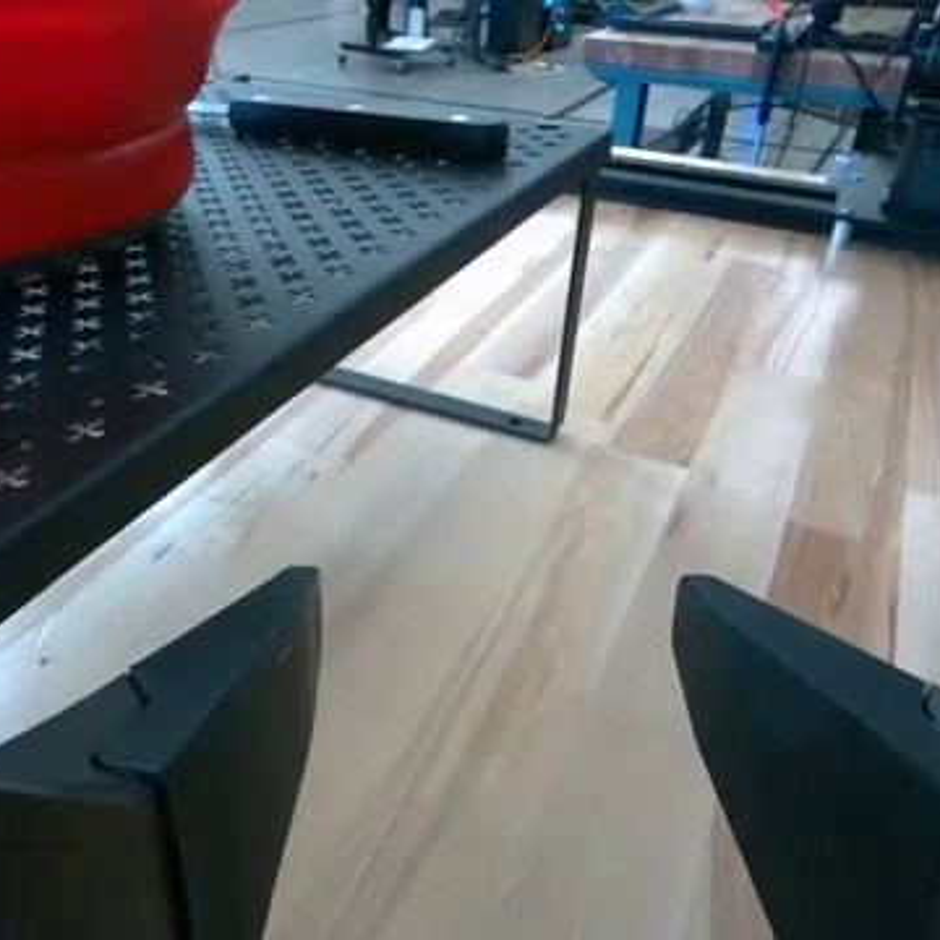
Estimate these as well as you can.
Distance between end-effector fingertips and the slim dark knife at (364, 118)? Report lengths in cm. Number only. -> 24.7
